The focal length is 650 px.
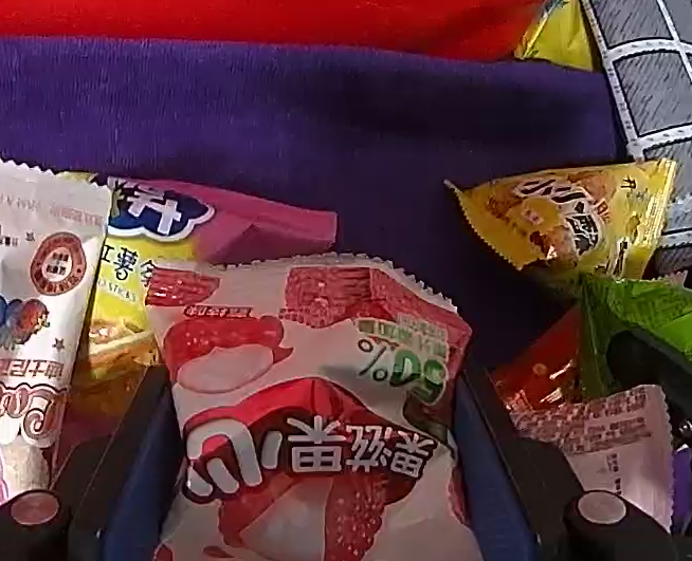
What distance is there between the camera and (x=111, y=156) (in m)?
0.21

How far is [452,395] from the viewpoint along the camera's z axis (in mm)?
115

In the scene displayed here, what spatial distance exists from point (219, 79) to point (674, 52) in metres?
0.19

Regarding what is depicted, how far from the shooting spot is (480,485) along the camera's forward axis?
0.326 feet

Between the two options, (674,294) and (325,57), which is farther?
(325,57)

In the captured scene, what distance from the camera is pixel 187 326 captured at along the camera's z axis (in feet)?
0.38

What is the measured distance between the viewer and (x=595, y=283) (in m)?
0.19

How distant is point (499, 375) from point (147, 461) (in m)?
0.14

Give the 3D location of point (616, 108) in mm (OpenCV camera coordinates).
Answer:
(114, -70, 249)

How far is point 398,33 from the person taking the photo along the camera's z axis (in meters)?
0.23

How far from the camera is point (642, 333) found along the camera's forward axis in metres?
0.17

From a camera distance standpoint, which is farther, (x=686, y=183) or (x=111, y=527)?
(x=686, y=183)

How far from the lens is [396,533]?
0.10m

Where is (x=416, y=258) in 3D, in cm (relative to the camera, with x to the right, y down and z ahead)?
(2.5, -0.8, 23.2)

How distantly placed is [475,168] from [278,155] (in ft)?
0.26

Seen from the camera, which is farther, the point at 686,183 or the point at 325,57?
the point at 686,183

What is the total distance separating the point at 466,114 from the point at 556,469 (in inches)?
7.06

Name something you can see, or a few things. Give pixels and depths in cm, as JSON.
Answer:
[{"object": "purple towel", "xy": [222, 109], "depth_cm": 21.3}, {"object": "red-and-white strawberry snack packet", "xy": [317, 436], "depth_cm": 10.1}]
